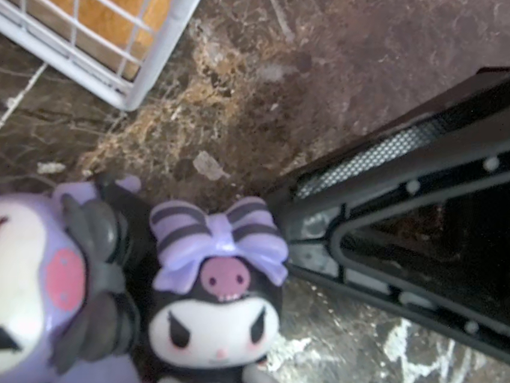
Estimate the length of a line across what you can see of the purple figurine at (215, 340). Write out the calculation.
Real span ~ 2.9 cm
Edge pixels: (147, 339), (274, 341)
Span in the image = sqrt((274 - 147)**2 + (341 - 339)**2) = 127 px
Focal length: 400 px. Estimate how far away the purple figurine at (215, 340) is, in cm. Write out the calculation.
Distance = focal length * real span / span in the image = 400 * 2.9 / 127 = 9.1 cm
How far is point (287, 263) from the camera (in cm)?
9.8
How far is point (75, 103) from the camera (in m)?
0.11
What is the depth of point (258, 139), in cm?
13.4
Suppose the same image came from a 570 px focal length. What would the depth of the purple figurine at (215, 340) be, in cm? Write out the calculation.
Distance = focal length * real span / span in the image = 570 * 2.9 / 127 = 13.0 cm
